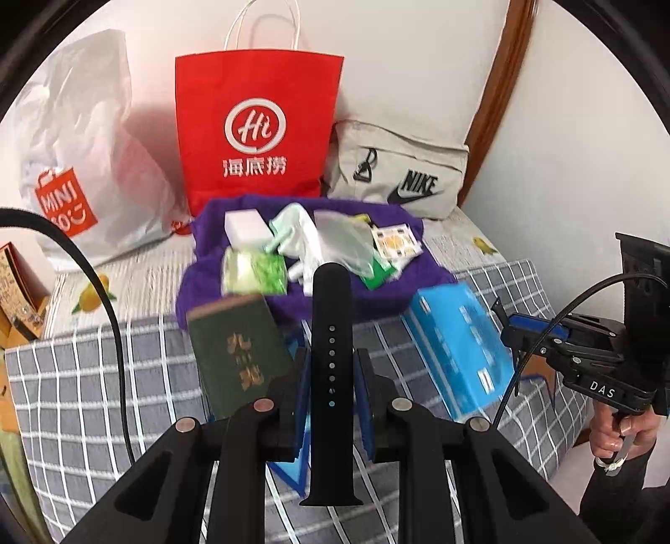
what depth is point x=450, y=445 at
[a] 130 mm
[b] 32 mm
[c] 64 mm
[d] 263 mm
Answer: c
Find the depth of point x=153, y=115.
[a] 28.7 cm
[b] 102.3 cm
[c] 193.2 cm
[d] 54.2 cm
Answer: a
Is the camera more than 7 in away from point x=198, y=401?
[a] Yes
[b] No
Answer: a
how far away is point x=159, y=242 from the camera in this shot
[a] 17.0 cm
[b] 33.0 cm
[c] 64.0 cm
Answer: b
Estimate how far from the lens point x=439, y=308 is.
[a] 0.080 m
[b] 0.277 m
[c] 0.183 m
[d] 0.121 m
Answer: b
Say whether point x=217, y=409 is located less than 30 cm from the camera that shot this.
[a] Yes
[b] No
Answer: a
